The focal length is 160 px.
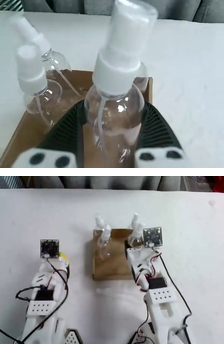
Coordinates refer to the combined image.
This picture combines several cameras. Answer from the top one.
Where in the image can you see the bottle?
[114,105]

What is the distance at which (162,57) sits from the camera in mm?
327

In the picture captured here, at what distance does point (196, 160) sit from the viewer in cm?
21.1

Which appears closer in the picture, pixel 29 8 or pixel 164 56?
pixel 164 56

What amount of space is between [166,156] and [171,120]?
0.180 metres

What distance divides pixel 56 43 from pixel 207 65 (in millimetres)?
321

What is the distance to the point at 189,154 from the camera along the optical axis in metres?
0.216

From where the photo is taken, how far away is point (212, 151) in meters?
0.217

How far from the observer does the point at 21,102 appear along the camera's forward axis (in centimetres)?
26.6

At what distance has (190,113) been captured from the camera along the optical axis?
0.822 feet

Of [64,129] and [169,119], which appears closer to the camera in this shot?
[64,129]

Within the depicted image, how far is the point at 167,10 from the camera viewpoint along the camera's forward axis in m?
0.391

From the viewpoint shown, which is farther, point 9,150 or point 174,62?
point 174,62

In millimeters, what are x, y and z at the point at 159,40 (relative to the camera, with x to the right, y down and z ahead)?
(101, -99, 359)

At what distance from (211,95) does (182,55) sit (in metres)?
0.101

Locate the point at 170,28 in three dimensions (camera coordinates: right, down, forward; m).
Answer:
(0.134, -0.134, 0.384)

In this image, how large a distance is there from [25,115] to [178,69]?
0.876 ft

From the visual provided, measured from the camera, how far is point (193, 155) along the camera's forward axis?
0.215 meters
